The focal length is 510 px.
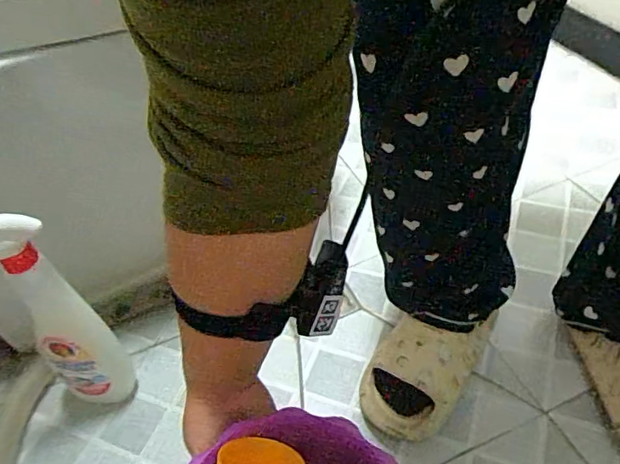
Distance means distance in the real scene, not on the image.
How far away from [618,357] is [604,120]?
576 millimetres

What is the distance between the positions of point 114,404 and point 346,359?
0.306m

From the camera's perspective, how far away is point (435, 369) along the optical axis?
0.566m

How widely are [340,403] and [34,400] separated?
1.262 ft

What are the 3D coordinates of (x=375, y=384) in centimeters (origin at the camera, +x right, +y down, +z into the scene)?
(7.7, 18.1, 59.6)

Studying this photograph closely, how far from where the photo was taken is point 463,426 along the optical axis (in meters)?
0.581

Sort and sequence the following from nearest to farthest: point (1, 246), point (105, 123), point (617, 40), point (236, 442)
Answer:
point (236, 442) < point (1, 246) < point (105, 123) < point (617, 40)

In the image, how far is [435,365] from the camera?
56.7 cm

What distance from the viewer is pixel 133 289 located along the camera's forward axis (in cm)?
73.4

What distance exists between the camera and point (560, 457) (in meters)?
0.552

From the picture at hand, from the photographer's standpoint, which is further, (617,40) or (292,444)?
(617,40)

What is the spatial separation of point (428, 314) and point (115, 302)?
43.3 cm

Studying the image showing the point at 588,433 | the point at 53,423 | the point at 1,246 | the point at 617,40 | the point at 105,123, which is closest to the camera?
the point at 1,246

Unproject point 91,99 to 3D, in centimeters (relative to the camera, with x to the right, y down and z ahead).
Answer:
(-30.6, -18.6, 70.8)

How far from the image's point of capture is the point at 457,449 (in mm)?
564

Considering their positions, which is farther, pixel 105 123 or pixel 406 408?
pixel 105 123

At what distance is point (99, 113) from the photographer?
724 mm

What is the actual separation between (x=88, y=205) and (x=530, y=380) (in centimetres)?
64.9

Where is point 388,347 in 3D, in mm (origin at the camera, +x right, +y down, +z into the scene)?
(94, 139, 611)

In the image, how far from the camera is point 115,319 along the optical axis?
699 millimetres

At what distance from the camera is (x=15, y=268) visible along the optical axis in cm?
47.4

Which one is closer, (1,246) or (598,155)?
(1,246)

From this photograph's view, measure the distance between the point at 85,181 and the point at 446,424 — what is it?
0.574 m
